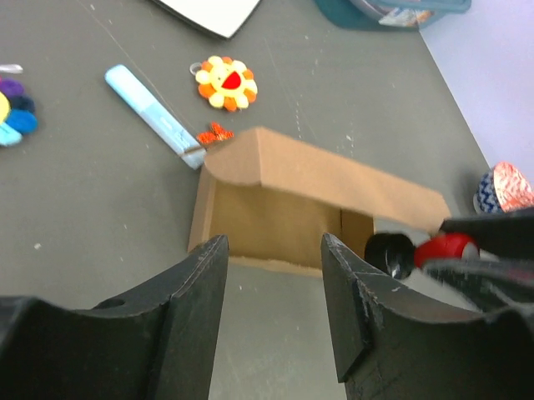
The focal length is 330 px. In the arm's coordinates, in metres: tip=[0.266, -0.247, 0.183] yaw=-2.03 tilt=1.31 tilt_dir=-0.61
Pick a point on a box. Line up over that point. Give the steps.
Box: pixel (259, 168)
Where the gripper would land: (183, 288)
Gap right in the picture ≈ -0.002 m
Gap up in the picture ≈ 0.044 m
Picture right, in the arm's axes = (cos(yaw), sin(yaw)) = (cos(-2.03), sin(-2.03)) = (-0.443, -0.896)
Picture up, in the arm's axes = (-sin(yaw), cos(yaw)) = (0.896, -0.443)
Move = gap right · picture right + gap up · picture up = -0.002 · (-0.443, -0.896) + 0.044 · (0.896, -0.443) = (0.040, -0.018) m
Goal = tip + move = (0.266, -0.247) + (0.040, -0.018) = (0.306, -0.265) m
Distance to move = √(0.040² + (-0.018)²) = 0.044 m
Lined up before the move (within 0.02 m)? 0.044 ≥ 0.02, so no
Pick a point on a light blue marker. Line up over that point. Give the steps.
Light blue marker: pixel (121, 79)
Where the gripper would land: (183, 288)
Gap right in the picture ≈ -0.084 m
Gap up in the picture ≈ 0.178 m
Picture right, in the arm's axes = (cos(yaw), sin(yaw)) = (cos(-2.03), sin(-2.03)) = (-0.443, -0.896)
Picture up, in the arm's axes = (-sin(yaw), cos(yaw)) = (0.896, -0.443)
Move = gap right · picture right + gap up · picture up = -0.084 · (-0.443, -0.896) + 0.178 · (0.896, -0.443) = (0.197, -0.004) m
Goal = tip + move = (0.266, -0.247) + (0.197, -0.004) = (0.463, -0.251) m
Distance to move = √(0.197² + (-0.004)²) = 0.197 m
Lined up before the move (within 0.02 m)? 0.197 ≥ 0.02, so no
